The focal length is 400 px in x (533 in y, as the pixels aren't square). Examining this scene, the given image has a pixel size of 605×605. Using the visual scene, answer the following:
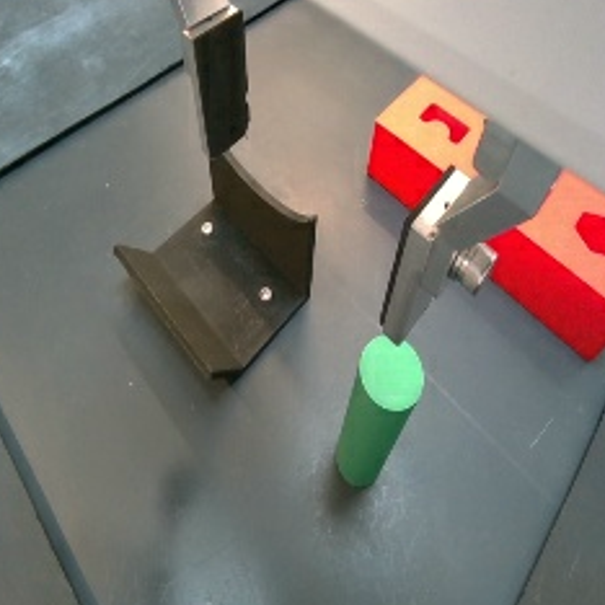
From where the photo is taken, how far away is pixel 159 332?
1.062 ft

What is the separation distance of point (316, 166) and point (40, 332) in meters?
0.277

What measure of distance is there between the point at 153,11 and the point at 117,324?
30.1 centimetres

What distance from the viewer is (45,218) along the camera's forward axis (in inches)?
14.49

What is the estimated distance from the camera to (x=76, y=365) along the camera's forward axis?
30.7 cm

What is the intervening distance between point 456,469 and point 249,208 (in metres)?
0.217

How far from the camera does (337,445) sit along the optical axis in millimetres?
281

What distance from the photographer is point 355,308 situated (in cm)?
34.3

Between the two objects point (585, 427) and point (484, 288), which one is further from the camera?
point (484, 288)

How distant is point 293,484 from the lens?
0.916 feet

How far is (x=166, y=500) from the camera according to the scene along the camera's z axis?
0.270 meters

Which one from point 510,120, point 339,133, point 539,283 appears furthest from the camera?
point 339,133

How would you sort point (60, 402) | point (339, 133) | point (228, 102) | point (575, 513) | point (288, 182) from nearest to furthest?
point (228, 102) → point (575, 513) → point (60, 402) → point (288, 182) → point (339, 133)

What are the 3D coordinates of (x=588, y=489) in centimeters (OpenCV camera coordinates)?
(18.7, 9.2, 27.3)

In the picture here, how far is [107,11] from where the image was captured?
0.430 m

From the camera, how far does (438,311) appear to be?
0.345 m

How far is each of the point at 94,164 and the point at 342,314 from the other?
27.9 centimetres

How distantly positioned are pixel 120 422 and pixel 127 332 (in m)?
0.058

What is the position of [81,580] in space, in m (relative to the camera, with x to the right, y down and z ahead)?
(-0.138, 0.131, 0.247)

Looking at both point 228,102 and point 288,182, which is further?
point 288,182

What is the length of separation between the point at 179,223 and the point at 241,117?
21.8 cm

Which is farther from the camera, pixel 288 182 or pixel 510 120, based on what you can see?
pixel 288 182

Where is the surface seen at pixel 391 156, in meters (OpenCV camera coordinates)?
(0.083, -0.103, 0.379)
